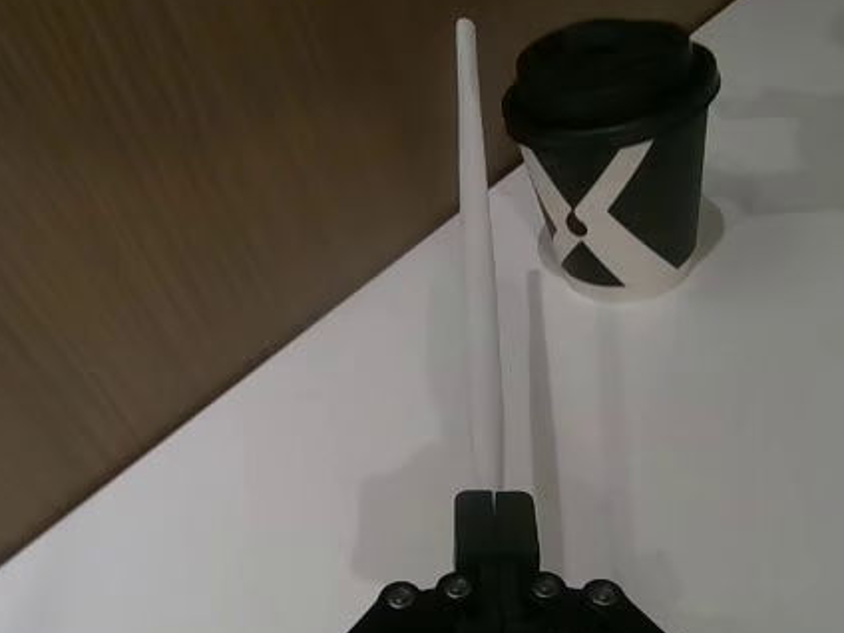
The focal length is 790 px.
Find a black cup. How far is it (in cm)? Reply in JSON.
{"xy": [606, 106], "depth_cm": 30.2}
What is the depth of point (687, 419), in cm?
30.6
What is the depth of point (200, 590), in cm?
30.1
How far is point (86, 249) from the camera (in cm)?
32.6
